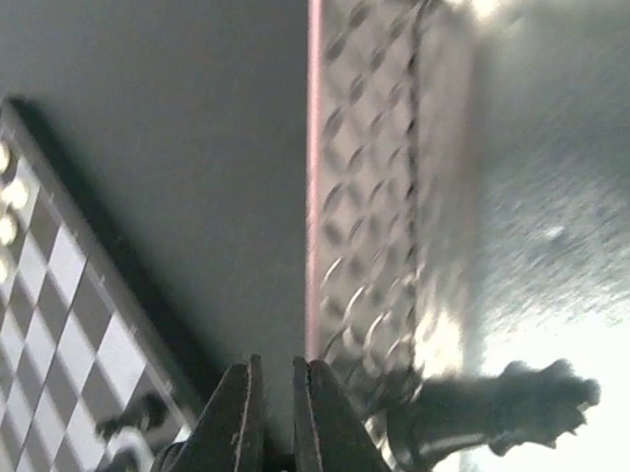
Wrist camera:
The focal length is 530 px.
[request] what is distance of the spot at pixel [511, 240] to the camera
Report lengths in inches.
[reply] 5.5 in
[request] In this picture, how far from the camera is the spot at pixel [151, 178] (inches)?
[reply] 9.3 in
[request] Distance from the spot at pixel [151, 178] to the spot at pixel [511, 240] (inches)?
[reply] 6.3 in
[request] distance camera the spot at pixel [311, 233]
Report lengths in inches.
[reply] 4.6 in
